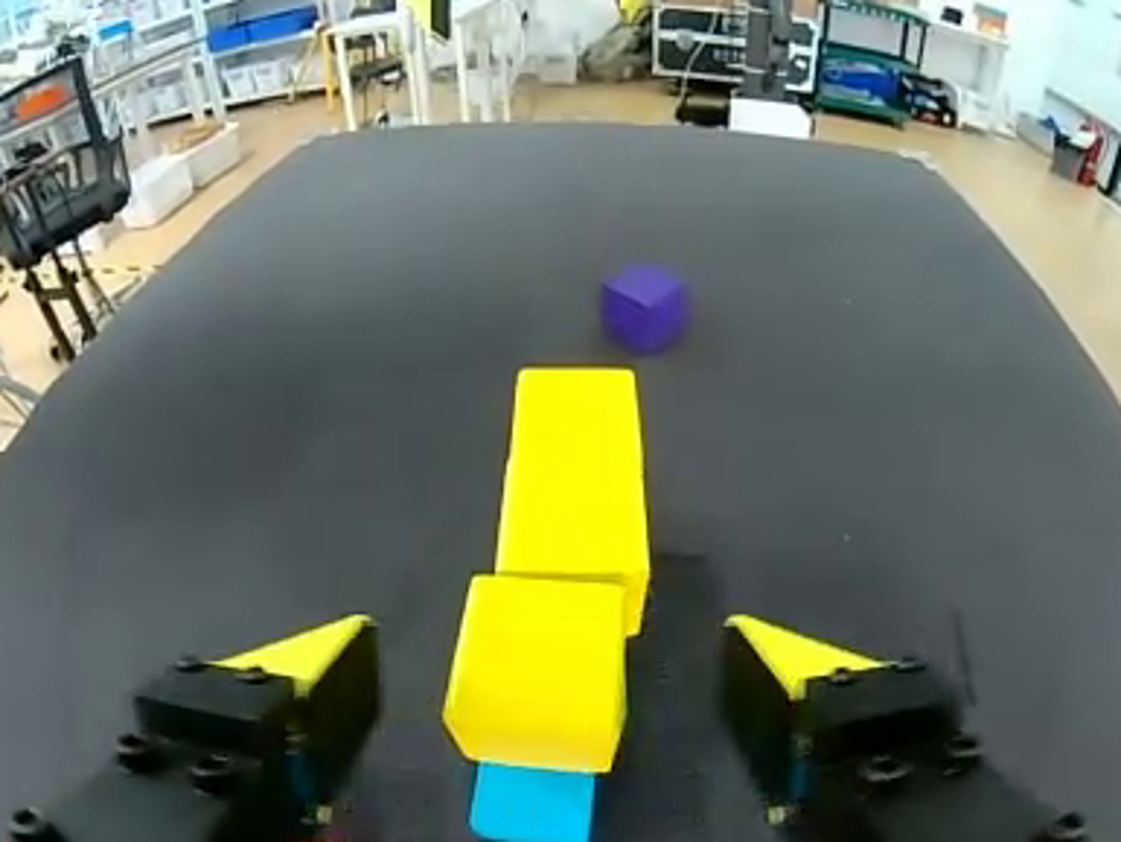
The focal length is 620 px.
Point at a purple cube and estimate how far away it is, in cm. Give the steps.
Pixel: (642, 298)
Opposite edges: (601, 310), (688, 310)
Size in the image = 688 - 601 = 87 px
Physical size ~ 4.4 cm
Depth = focal length * physical size / size in the image = 620 * 4.4 / 87 = 31.4 cm
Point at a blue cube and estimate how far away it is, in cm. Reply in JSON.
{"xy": [525, 805], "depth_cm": 13.0}
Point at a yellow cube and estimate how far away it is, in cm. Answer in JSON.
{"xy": [537, 677], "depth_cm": 9.9}
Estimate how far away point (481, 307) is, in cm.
33.6
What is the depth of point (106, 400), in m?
0.29
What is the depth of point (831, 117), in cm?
320.7
